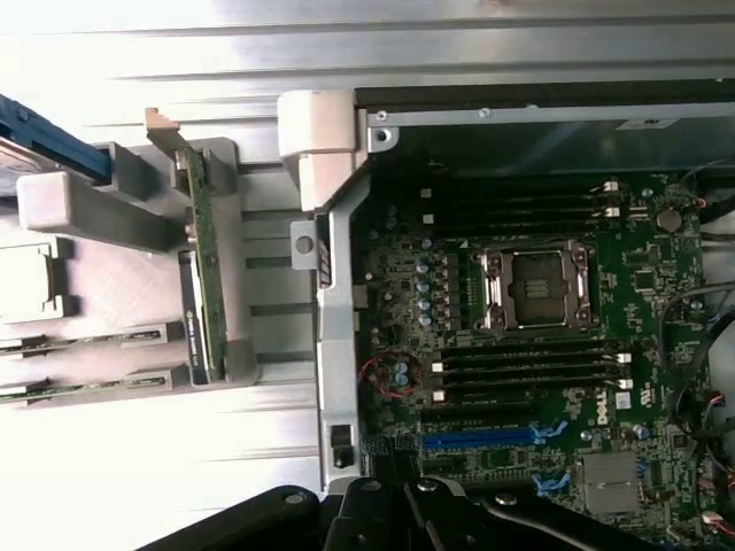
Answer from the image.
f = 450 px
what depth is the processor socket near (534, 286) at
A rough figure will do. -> 364 mm.
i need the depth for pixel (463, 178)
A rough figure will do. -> 364 mm.
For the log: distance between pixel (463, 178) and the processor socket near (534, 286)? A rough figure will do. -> 104 mm.
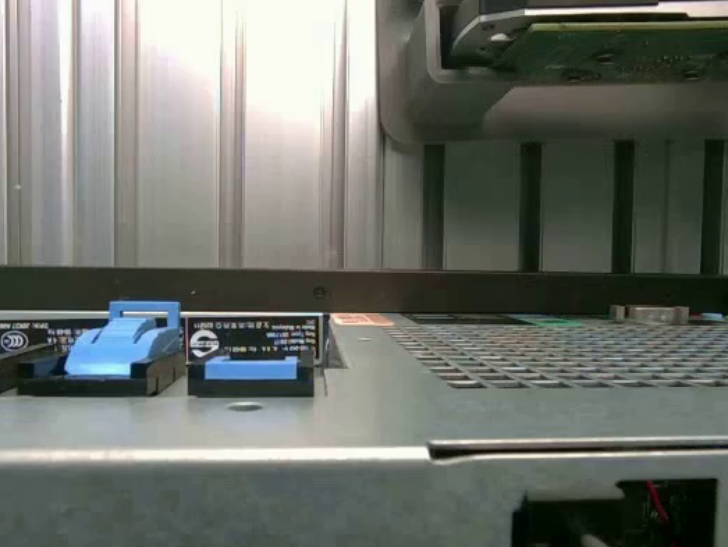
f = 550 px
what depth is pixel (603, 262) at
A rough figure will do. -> 230 mm.
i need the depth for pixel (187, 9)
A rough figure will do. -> 216 mm.
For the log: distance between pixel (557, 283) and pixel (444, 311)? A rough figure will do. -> 46 mm.
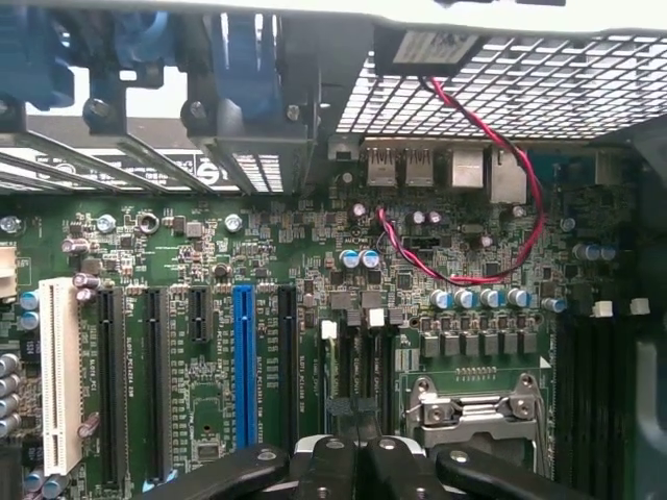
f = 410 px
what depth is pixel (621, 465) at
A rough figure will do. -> 222 mm.
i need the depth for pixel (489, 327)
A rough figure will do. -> 214 mm.
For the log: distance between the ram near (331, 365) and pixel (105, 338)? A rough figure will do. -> 105 mm.
